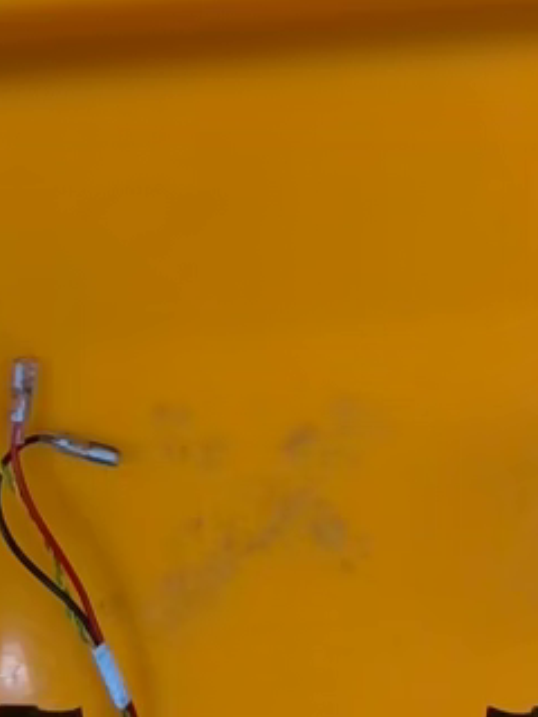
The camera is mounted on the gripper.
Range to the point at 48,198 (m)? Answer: Roughly 0.221 metres from the viewpoint.
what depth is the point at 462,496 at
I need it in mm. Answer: It's 254 millimetres away.
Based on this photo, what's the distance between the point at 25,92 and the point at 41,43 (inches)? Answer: Estimated: 0.5 inches.
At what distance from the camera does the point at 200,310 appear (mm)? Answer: The camera is 232 millimetres from the point at 200,310.
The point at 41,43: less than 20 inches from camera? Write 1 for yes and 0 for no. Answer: 1
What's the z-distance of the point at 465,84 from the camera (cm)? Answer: Approximately 21.5 centimetres.
